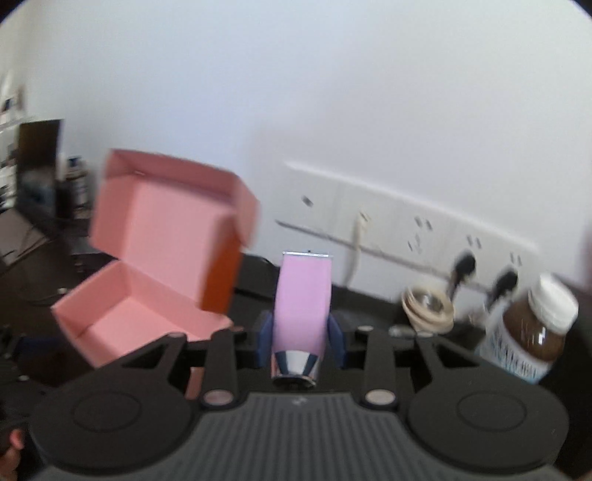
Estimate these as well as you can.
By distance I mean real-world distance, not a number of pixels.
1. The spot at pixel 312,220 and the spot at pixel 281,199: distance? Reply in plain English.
I'd say 57 mm.
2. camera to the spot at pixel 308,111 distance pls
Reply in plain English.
The spot at pixel 308,111 sits about 344 mm away.
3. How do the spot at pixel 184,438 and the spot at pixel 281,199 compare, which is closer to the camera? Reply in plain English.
Going with the spot at pixel 184,438.
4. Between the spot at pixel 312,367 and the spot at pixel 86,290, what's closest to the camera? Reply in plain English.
Looks like the spot at pixel 312,367.
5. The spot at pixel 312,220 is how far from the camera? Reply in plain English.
Its depth is about 408 mm.
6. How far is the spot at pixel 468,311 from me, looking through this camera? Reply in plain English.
It's 387 mm away.
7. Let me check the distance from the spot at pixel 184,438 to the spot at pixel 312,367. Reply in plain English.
Roughly 87 mm.
